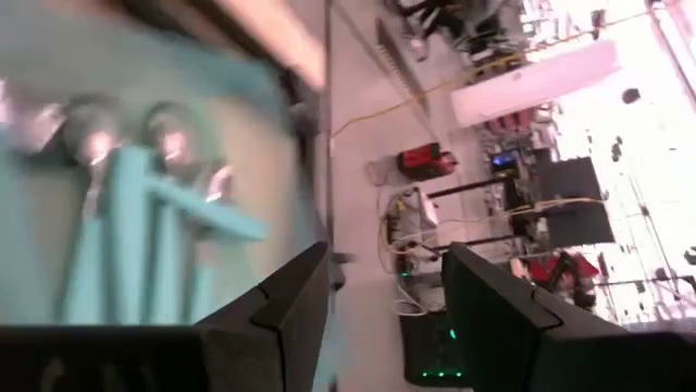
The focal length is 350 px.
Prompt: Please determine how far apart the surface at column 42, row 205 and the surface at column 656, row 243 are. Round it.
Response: 576 cm.

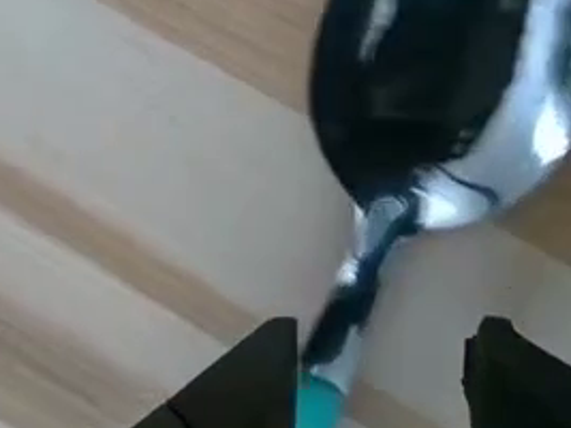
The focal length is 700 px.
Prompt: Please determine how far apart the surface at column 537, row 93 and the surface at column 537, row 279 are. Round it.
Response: 3 cm.

